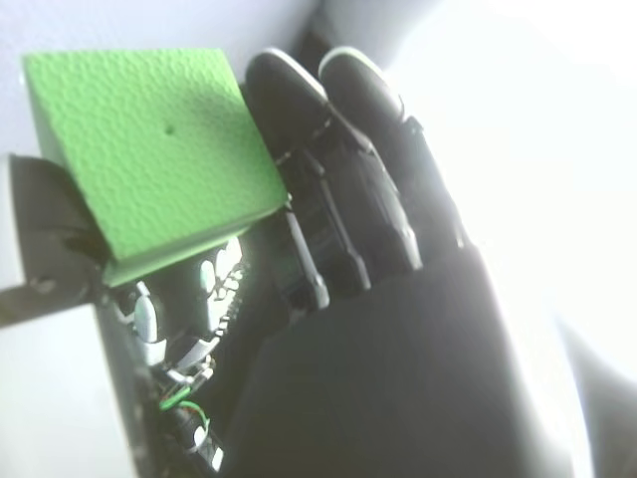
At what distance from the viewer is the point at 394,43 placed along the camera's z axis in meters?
0.379
